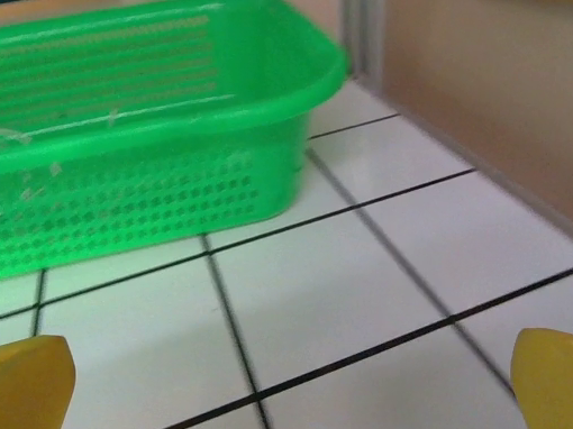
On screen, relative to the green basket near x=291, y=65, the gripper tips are lower.
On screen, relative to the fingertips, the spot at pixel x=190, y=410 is lower.
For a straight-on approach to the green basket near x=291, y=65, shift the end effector 0.6 cm to the right and 1.2 cm up.
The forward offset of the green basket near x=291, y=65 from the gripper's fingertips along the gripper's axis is 26.1 cm.
